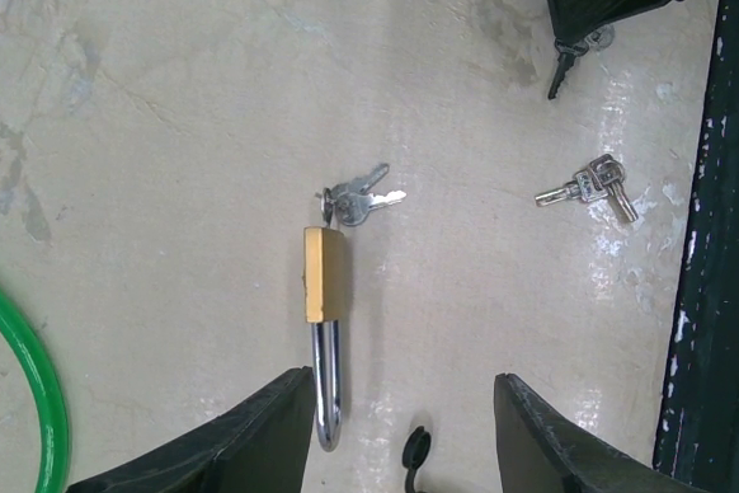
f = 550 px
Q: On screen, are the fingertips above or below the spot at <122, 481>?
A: above
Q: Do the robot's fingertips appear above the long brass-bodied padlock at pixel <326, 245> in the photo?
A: no
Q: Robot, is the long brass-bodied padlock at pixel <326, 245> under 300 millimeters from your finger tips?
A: yes
